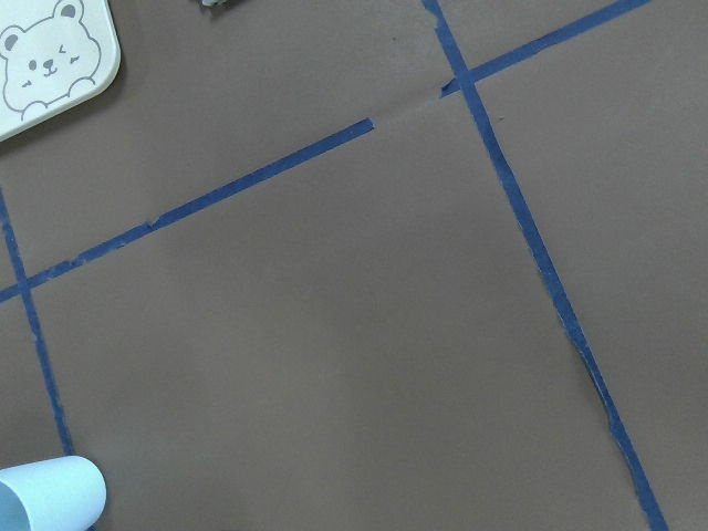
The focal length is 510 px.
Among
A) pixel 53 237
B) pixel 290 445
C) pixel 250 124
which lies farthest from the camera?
pixel 53 237

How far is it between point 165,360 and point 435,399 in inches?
8.28

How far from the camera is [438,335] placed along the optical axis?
357mm

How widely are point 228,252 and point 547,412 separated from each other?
25.6 centimetres

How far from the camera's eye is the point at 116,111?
1.403 feet

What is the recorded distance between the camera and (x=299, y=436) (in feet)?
1.225

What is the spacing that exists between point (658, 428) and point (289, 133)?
1.067 feet

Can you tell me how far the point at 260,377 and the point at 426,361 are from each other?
12.5 centimetres

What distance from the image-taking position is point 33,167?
0.441 meters

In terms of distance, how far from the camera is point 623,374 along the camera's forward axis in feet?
1.082

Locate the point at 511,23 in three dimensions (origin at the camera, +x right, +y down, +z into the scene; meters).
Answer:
(0.111, -0.170, 0.362)

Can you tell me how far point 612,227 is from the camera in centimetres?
33.8

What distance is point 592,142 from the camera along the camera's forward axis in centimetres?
34.4

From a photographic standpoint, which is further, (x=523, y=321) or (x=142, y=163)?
(x=142, y=163)

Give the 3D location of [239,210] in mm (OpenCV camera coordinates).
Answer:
(-90, -41, 397)

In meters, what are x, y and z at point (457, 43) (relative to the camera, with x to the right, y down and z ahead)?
(0.074, -0.159, 0.369)

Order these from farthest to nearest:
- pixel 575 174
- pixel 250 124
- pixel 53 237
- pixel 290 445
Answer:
pixel 53 237 > pixel 250 124 > pixel 290 445 > pixel 575 174

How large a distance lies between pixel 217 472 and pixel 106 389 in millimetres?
114

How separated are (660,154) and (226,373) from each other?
1.118 feet

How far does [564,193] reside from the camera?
13.61 inches

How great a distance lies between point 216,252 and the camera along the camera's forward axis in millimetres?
398

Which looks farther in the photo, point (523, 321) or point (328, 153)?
point (328, 153)

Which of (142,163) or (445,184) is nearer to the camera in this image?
(445,184)
